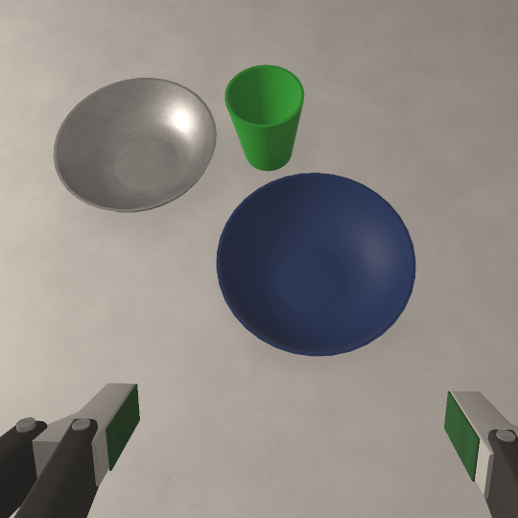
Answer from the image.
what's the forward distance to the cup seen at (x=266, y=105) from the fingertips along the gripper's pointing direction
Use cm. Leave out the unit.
40
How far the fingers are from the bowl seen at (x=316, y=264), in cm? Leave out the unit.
33
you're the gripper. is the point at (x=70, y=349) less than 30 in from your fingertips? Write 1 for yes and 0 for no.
1
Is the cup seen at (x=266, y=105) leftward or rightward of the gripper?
left
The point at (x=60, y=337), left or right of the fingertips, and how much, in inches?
left 9
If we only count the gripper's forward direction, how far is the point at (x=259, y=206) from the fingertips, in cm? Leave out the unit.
33
